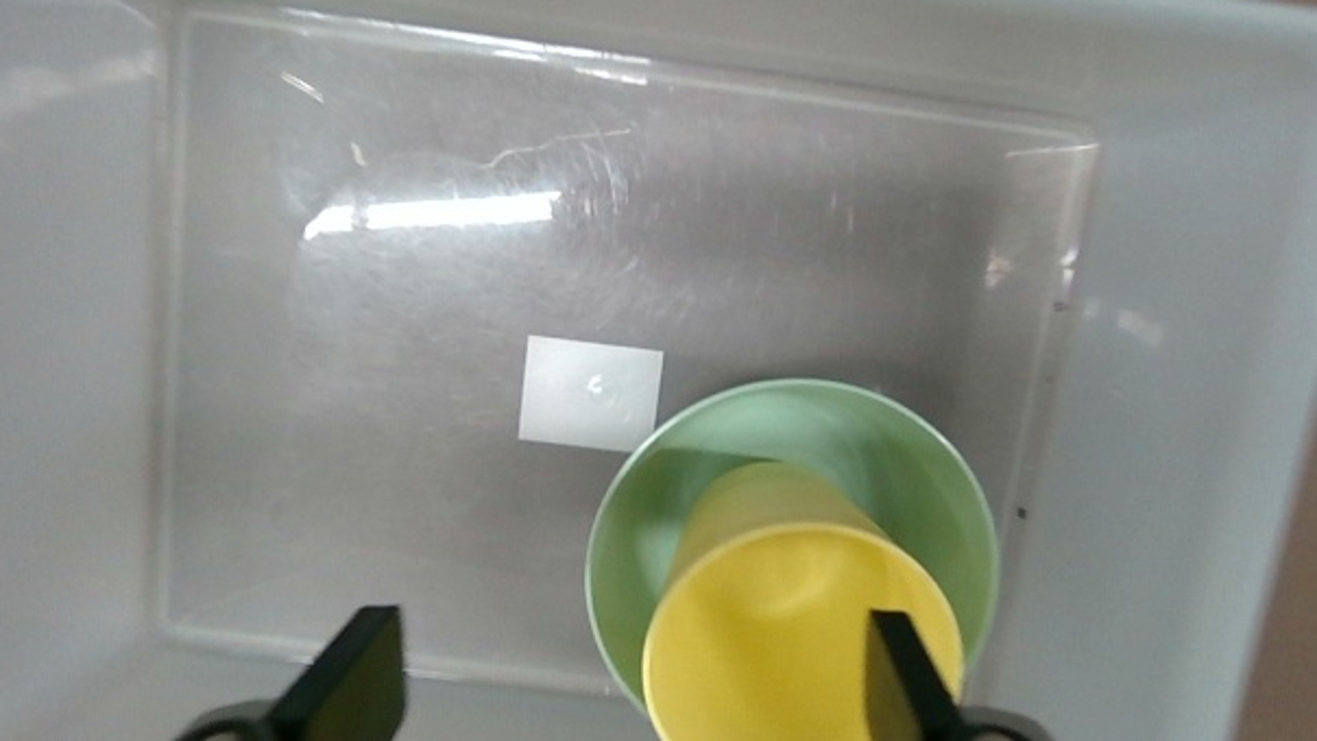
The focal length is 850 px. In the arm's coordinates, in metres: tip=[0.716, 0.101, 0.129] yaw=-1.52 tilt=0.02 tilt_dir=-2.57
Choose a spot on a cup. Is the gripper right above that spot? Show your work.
Cup: pixel (779, 572)
Going straight down, the gripper lands at: (652, 497)
Offset right in the image: about 0.042 m
Offset up in the image: about -0.026 m
Image right, in the arm's axes = (cos(yaw), sin(yaw)) = (cos(-1.52), sin(-1.52)) = (0.051, -0.999)
Image up, in the arm's axes = (-sin(yaw), cos(yaw)) = (0.999, 0.051)
Move = offset right * image right + offset up * image up = 0.042 * (0.051, -0.999) + (-0.026) * (0.999, 0.051) = (-0.024, -0.043) m
Target = tip + move = (0.716, 0.101) + (-0.024, -0.043) = (0.692, 0.058) m
Distance to move = sqrt((-0.024)^2 + (-0.043)^2) = 0.049 m
Lined up (within 0.02 m)? 0.049 >= 0.02, so no
